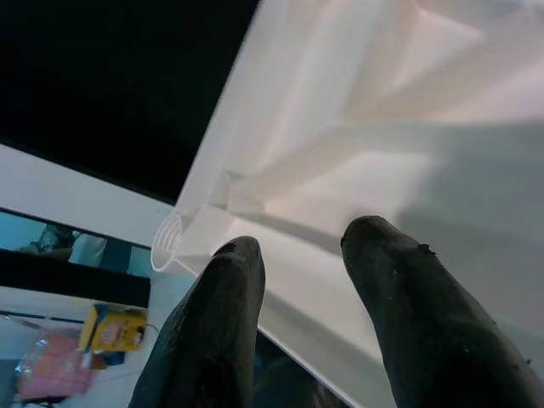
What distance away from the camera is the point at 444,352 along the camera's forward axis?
58 millimetres

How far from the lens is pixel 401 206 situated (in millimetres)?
143

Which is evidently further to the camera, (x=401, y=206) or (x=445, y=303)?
(x=401, y=206)

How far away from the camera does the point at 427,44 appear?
160 mm

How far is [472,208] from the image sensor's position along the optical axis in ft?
0.40

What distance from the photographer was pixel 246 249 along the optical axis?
0.288 feet

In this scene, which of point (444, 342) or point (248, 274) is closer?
point (444, 342)

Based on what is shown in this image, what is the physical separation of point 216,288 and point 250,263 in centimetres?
1.5

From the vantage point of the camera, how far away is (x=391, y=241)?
0.08m

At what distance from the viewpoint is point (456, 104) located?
14.0cm

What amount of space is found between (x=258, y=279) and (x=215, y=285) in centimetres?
1.9

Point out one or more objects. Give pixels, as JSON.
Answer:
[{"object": "yellow box", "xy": [112, 330]}]

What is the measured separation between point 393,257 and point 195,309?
42 mm

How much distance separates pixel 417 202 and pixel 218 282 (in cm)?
9.8

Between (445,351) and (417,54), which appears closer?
(445,351)

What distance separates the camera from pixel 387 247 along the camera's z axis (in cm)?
7.7

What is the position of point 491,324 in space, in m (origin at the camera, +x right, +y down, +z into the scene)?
(0.037, 0.020, 0.058)

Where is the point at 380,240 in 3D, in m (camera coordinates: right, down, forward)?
(0.025, 0.008, 0.081)
